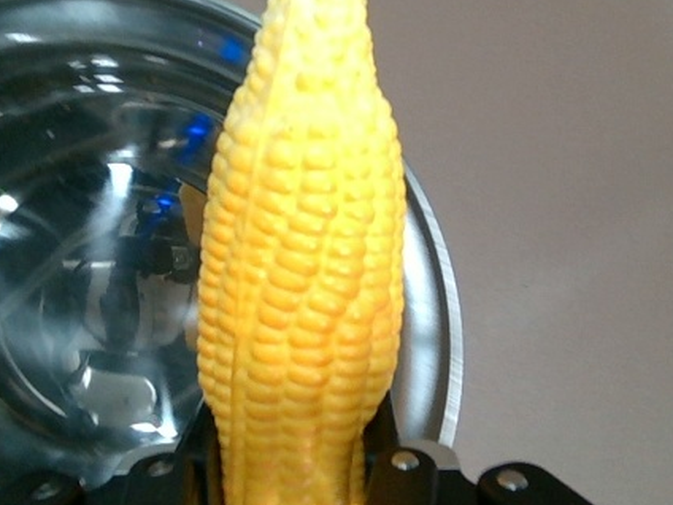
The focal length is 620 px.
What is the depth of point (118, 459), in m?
0.275
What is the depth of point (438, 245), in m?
0.199
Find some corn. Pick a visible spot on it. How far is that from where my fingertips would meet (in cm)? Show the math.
Where the fingertips would meet: at (298, 412), depth ≈ 16.4 cm
Corn: at (305, 210), depth ≈ 11.5 cm
Forward = object depth - fingertip depth = 11.5 - 16.4 = -4.9 cm
Right of the fingertips ≈ 0.5 cm
Down from the fingertips ≈ -5.6 cm
Total distance = √(forward² + right² + down²) = √((-4.9)² + 0.5² + (-5.6)²) = 7.5 cm
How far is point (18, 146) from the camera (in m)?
0.234
